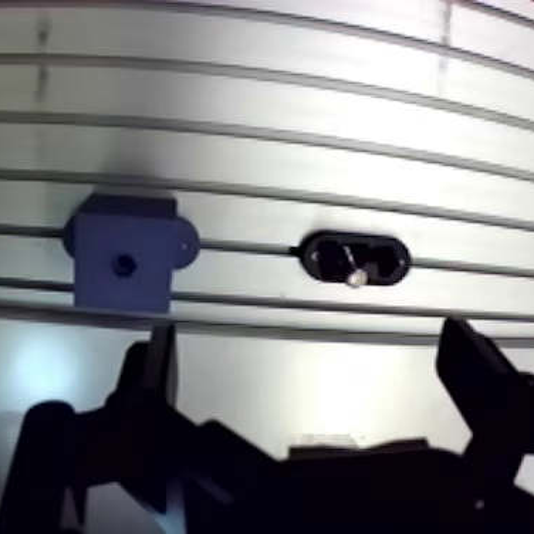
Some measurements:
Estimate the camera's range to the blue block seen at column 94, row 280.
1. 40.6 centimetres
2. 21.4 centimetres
1
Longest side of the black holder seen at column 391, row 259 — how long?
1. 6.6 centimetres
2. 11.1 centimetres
2
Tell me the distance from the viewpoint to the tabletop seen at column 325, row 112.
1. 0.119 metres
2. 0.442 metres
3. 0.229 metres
2
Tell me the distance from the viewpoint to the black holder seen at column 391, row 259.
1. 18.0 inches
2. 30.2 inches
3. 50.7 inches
1
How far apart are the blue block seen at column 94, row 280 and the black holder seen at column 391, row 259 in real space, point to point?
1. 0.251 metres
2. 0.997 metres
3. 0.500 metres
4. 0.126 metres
1
